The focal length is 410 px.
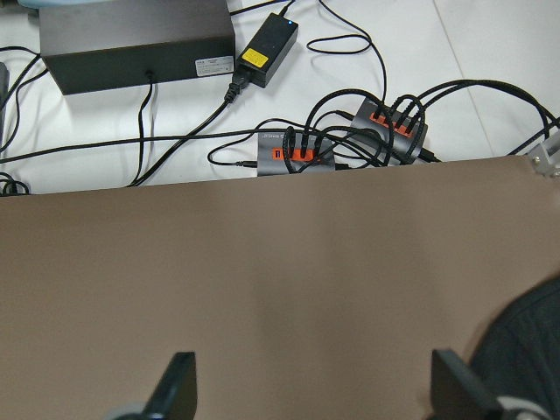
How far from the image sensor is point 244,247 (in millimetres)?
375

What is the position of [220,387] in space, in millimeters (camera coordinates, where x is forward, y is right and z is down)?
(324, -47, 139)

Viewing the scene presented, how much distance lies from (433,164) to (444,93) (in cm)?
9.2

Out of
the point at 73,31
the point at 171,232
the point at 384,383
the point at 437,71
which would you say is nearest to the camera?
the point at 384,383

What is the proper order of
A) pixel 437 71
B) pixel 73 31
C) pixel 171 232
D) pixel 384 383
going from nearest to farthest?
pixel 384 383, pixel 171 232, pixel 73 31, pixel 437 71

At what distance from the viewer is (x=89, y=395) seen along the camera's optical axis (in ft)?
1.02

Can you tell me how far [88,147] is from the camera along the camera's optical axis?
0.44m

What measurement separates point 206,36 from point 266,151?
0.15 meters

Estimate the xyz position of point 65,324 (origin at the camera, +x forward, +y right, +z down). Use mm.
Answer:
(329, -174, 91)

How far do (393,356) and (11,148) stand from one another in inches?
17.68

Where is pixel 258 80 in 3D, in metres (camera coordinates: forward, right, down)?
(0.519, -0.028, -0.168)

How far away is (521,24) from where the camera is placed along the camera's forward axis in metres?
0.64

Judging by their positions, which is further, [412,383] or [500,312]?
[500,312]

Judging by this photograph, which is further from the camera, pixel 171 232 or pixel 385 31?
pixel 385 31

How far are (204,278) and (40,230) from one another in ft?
0.49

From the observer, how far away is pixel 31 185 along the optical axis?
1.431 ft

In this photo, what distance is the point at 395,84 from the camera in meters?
0.56

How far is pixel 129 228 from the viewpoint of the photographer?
14.44 inches

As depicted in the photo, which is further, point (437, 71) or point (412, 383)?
point (437, 71)

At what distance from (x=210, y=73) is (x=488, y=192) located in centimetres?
35.8

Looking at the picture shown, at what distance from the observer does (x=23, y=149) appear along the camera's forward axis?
0.45 m

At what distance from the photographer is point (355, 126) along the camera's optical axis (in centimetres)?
49.1

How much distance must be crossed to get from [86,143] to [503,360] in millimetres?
466
